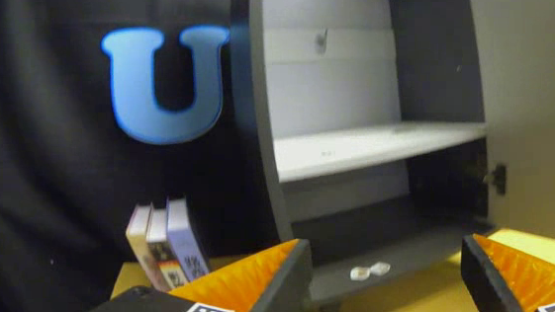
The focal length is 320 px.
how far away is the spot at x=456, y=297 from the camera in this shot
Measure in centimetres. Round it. about 48 cm
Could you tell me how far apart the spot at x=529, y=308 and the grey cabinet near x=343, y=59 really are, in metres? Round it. about 0.62 m
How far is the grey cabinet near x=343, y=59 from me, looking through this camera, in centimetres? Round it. about 61 cm
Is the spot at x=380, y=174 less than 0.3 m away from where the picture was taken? no
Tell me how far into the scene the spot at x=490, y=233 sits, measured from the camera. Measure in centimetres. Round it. about 44 cm
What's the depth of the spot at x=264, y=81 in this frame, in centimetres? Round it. about 31 cm
